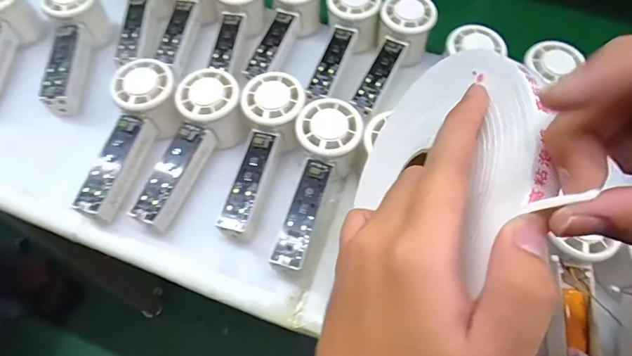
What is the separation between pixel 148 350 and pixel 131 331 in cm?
6.4

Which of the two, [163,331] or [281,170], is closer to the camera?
[281,170]

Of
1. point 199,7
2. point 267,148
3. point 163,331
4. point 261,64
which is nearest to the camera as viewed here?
point 267,148

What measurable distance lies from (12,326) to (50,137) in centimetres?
77.3

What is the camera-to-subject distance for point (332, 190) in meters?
0.38

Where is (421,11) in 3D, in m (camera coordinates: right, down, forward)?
(0.111, -0.174, 0.436)

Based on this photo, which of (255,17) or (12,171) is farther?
(255,17)

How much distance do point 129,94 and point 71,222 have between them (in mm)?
126

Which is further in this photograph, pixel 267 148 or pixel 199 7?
pixel 199 7

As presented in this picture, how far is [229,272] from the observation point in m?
0.35

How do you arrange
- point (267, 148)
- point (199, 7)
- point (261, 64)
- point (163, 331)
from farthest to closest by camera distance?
1. point (163, 331)
2. point (199, 7)
3. point (261, 64)
4. point (267, 148)

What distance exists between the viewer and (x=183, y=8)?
46.2cm

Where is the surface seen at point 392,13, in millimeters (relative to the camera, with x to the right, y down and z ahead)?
(81, -173, 438)

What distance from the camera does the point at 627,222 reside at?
0.420 feet

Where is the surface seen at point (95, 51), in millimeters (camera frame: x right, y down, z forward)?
(-251, -144, 471)

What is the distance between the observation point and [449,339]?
136 millimetres

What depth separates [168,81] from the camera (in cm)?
38.0

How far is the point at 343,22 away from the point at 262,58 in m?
0.10

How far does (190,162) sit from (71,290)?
0.90 metres

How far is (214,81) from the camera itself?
37.7cm

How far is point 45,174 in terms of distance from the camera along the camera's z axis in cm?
40.3

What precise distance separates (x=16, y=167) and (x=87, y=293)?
762 millimetres

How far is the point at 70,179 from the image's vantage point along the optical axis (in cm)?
40.3
